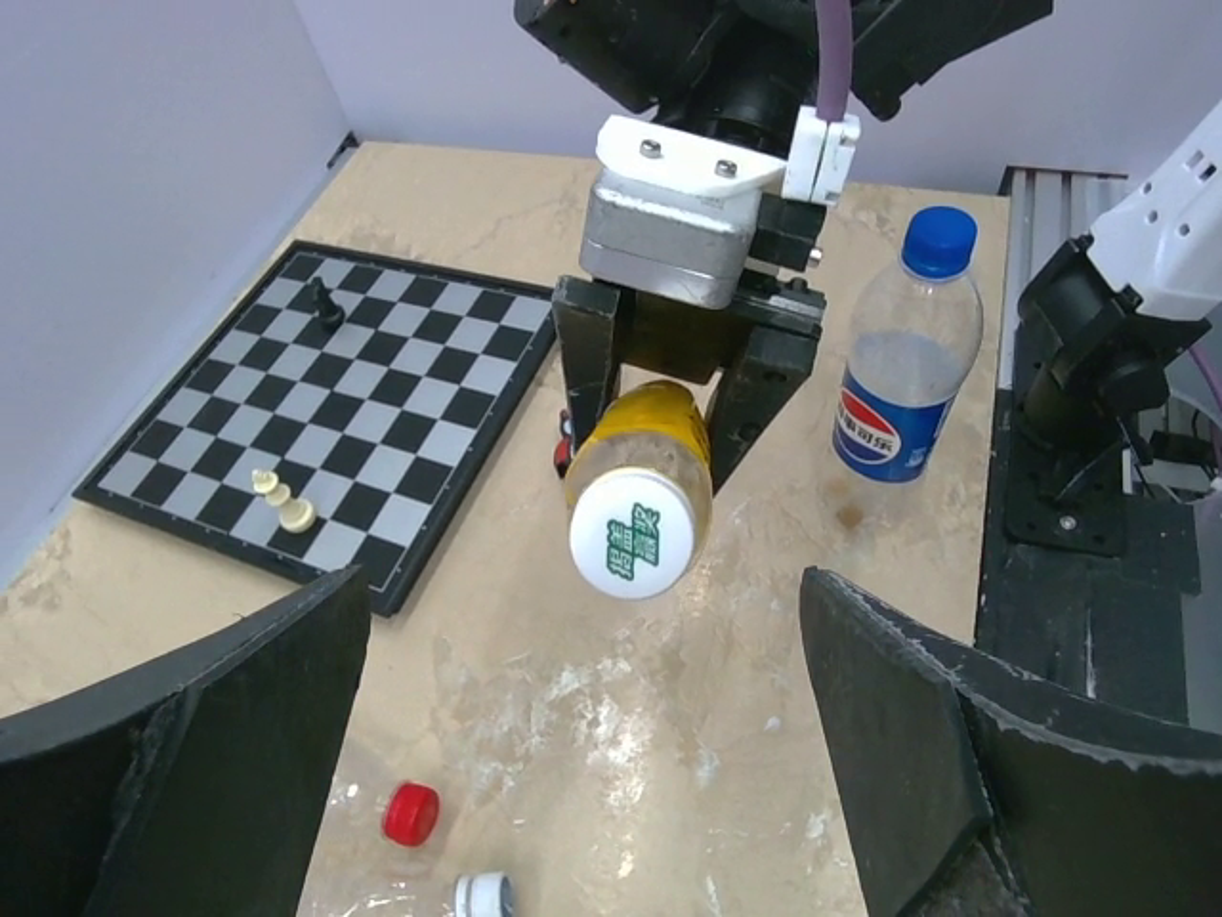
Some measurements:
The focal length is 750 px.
Q: To head to the red cap near (413,810), should the yellow bottle move down or up in the image?
A: down
Q: Should the red cap near (413,810) be slid right or left to be centred horizontally, assuming the camera doesn't move?
A: right
Q: In terms of distance from the camera, is the red cap near (413,810) closer or farther than the yellow bottle?
A: farther
Q: Assess: is the red cap near (413,810) too wide for a finger spread of 50 mm? (Y/N)
A: N.
Q: Quick one: in the image, is the red cap near (413,810) right of the yellow bottle or left of it?
A: left
